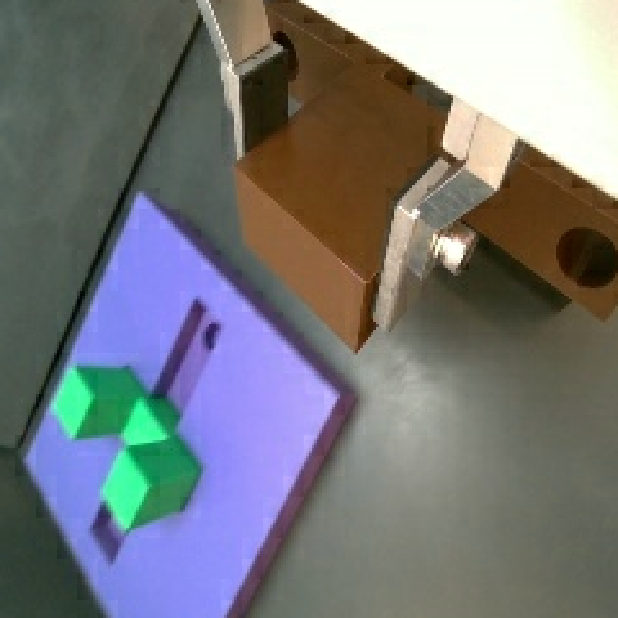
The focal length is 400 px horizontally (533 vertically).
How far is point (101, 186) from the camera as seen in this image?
1.391ft

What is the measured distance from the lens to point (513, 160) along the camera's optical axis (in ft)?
0.336

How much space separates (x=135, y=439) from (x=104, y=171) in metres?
0.227

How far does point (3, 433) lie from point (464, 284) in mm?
510

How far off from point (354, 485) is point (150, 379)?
179 millimetres

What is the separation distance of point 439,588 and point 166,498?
0.657ft

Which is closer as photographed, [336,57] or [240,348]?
[336,57]

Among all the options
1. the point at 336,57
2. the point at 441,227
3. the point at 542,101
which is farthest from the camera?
the point at 336,57

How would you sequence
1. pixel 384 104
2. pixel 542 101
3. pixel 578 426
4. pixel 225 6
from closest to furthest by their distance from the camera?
1. pixel 542 101
2. pixel 225 6
3. pixel 384 104
4. pixel 578 426

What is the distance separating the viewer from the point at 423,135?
0.548 ft

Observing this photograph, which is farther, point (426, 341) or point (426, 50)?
point (426, 341)

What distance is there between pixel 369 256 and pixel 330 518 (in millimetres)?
230

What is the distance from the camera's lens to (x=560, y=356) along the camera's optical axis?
27.4cm

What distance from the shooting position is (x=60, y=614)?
1.241ft

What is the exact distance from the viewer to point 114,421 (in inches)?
12.34

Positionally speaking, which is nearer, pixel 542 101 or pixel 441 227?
pixel 542 101

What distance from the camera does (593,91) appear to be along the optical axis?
2.25 inches

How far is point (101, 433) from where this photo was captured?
308 mm

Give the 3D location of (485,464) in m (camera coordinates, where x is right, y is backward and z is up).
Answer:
(0.123, -0.284, -0.082)

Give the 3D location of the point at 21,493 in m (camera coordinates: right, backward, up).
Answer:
(-0.323, -0.437, -0.155)

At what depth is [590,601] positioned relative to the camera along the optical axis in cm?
25.4

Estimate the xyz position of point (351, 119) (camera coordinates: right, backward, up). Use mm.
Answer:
(18, -172, 60)

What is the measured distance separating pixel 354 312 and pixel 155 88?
0.373m
